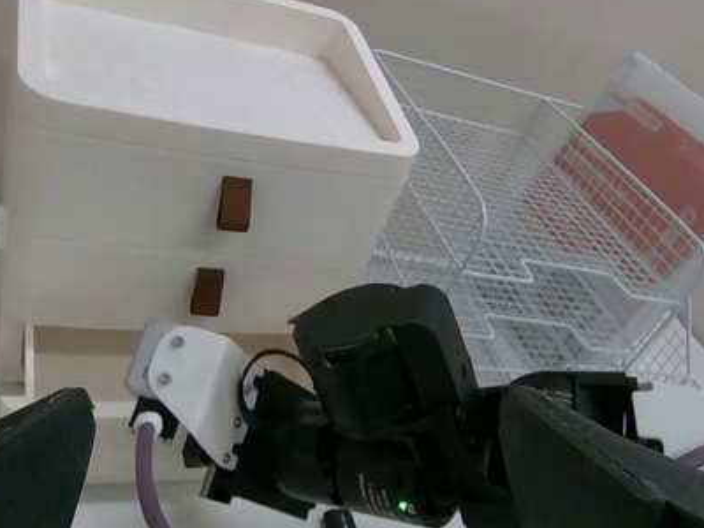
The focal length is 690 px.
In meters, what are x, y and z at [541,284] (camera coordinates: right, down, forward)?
(0.214, 0.024, 0.793)

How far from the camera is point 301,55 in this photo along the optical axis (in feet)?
1.985

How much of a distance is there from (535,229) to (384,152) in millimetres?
385

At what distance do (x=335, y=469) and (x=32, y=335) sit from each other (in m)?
0.265

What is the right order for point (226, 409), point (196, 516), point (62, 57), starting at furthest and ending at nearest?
1. point (196, 516)
2. point (62, 57)
3. point (226, 409)

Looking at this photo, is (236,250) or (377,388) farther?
(236,250)

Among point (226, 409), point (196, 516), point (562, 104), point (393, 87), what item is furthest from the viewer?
point (562, 104)

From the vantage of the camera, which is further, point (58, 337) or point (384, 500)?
point (58, 337)

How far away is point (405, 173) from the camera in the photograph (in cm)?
50.3

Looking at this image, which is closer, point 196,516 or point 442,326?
point 442,326

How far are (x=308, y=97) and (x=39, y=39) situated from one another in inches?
7.73

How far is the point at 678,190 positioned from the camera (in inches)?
27.67

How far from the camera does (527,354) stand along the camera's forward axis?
31.41 inches

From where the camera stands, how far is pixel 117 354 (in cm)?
51.6

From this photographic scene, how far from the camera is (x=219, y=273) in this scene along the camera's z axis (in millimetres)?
494

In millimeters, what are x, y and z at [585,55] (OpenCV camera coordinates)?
(268, -239, 829)

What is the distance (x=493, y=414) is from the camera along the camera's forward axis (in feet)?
1.060

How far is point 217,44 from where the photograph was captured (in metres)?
0.557

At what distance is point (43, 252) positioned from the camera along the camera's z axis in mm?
441

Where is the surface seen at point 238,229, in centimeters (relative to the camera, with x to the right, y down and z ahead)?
(-7.5, -2.2, 45.6)

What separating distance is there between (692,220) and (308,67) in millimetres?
398

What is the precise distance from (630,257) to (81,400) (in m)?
0.677

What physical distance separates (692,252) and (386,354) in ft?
1.598
